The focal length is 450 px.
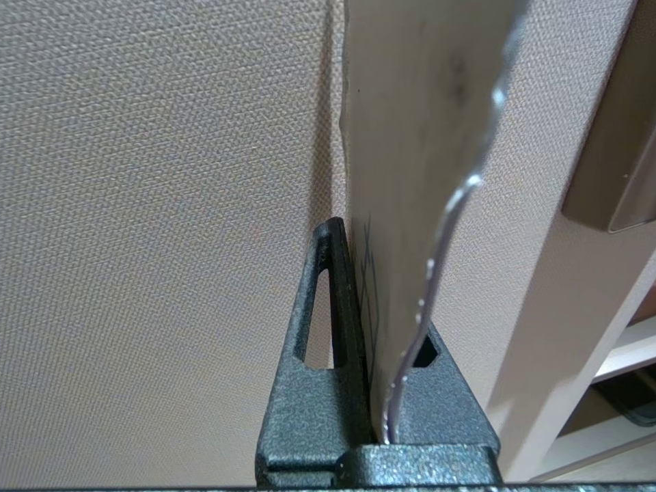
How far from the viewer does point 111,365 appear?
0.162 meters

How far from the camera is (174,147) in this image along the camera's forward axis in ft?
0.399

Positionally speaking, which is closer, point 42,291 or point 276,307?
point 42,291

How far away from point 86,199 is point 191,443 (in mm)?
140

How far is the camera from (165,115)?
115 millimetres

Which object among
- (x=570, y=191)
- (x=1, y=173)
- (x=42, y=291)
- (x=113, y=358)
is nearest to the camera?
(x=1, y=173)

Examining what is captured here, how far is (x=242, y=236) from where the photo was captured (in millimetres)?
148

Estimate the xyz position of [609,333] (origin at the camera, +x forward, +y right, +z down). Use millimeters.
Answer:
(298, 183, 57)

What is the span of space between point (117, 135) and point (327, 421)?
89mm

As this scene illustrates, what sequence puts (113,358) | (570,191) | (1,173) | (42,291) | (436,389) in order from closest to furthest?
(436,389)
(1,173)
(42,291)
(113,358)
(570,191)

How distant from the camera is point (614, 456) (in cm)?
88.4

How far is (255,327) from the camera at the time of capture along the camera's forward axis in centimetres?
17.7

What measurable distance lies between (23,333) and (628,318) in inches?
12.91

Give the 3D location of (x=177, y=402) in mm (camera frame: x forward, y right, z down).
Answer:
(188, -65, 67)

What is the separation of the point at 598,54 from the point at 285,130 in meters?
0.110

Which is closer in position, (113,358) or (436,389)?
(436,389)

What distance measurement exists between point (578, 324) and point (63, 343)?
0.271 meters

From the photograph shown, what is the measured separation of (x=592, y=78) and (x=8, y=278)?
0.658 feet

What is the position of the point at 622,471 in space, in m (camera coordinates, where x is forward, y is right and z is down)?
(0.886, 0.572, 0.440)

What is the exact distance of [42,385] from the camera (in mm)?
156

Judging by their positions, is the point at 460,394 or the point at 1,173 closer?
the point at 460,394

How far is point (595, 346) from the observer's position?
303 millimetres

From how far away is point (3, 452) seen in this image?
6.64 inches
